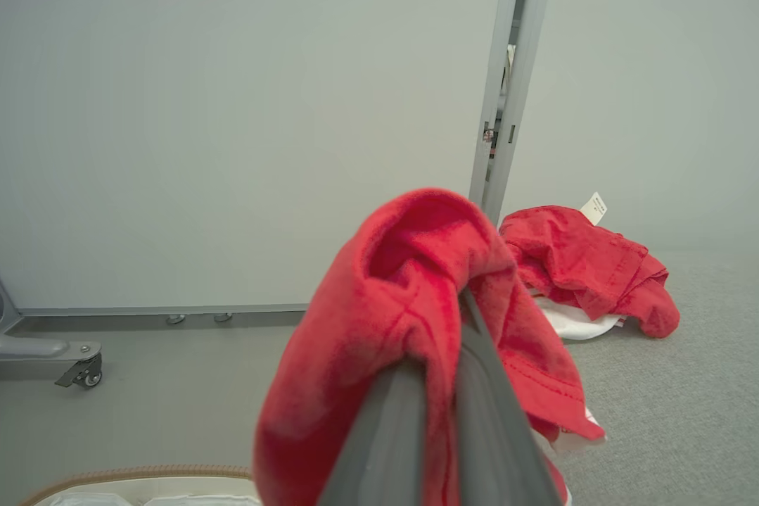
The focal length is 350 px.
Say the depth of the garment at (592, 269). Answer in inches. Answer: 13.7
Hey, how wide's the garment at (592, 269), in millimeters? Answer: 89
